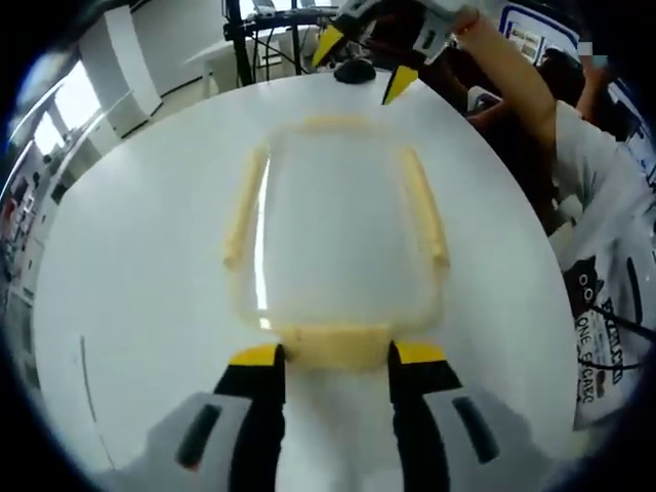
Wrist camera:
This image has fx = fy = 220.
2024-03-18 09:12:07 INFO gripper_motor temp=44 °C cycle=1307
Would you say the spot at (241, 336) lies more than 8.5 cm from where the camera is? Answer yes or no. Yes.
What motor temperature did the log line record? 44 °C
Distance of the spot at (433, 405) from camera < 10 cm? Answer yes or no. Yes.
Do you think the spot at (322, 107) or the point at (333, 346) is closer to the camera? point at (333, 346)
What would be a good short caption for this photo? Yellow-tipped grippers around a clear container
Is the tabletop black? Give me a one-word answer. No
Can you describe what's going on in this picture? A fisheye view looks down on a white table where a clear, rounded rectangular object with tan strips along its sides is lying. Two yellow-tipped gripper fingers reach in from the bottom edge, and another yellow-tipped gripper is visible at the top. A person in a light printed shirt is at the right, and a bright room with windows is on the left.
